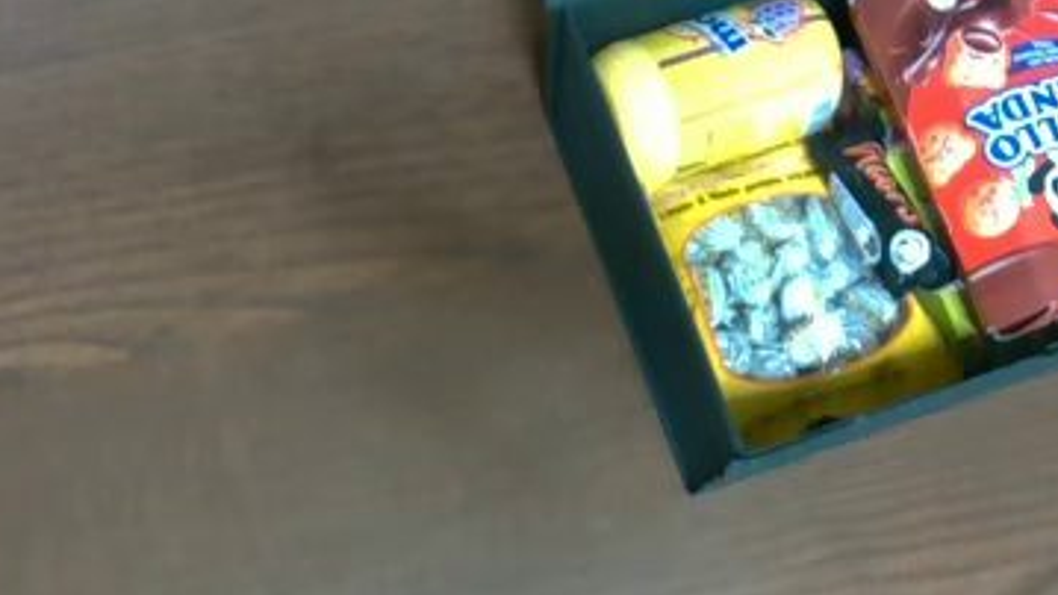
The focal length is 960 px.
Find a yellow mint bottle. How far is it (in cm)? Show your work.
Pixel: (720, 81)
Opposite edges: (618, 123), (837, 43)
Apparent size = √((837 − 618)² + (123 − 43)²) = 233 px
Actual size ≈ 9.0 cm
Depth = focal length × actual size / apparent size = 960 × 9.0 / 233 = 37.1 cm
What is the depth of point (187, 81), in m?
0.423
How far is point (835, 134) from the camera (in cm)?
38.1
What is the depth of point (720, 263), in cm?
37.9
